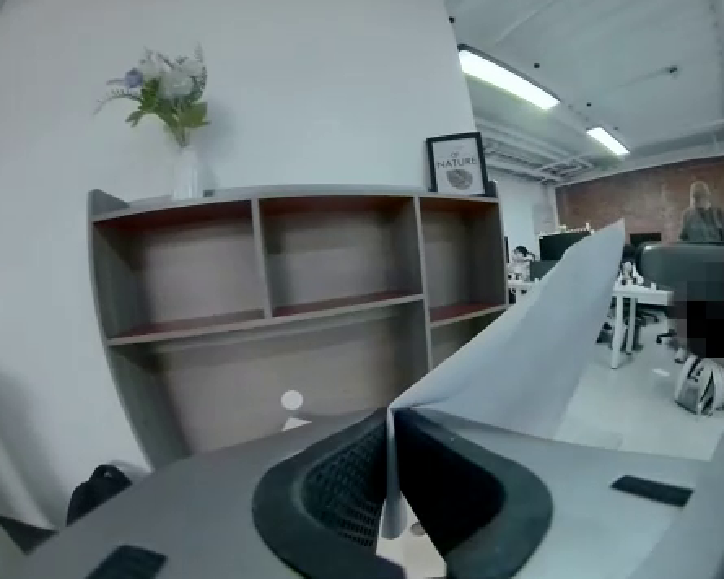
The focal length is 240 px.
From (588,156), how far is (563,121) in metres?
1.868

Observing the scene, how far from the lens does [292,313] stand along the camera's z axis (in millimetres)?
467

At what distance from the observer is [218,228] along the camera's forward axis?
508mm

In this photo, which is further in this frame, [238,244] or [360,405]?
[360,405]

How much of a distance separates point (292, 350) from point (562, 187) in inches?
238.38

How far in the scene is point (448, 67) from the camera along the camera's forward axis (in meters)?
0.660

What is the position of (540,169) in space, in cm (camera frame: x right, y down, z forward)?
(326.6, -226.1, 362.8)

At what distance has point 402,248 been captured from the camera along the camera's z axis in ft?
1.907

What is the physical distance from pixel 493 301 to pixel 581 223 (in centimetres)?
525.4

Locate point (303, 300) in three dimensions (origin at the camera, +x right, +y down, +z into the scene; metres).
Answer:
(-0.138, 0.025, 0.579)

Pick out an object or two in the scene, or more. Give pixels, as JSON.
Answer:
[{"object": "sheet", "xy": [537, 350]}, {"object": "flower vase", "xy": [171, 122]}]

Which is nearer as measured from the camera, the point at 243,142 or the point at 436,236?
the point at 243,142

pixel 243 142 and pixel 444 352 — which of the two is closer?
pixel 243 142

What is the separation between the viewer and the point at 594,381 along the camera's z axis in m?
1.534

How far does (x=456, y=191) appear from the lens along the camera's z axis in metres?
0.625

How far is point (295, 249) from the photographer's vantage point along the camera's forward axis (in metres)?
0.563

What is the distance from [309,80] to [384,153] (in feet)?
0.933

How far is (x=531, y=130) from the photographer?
277.7cm
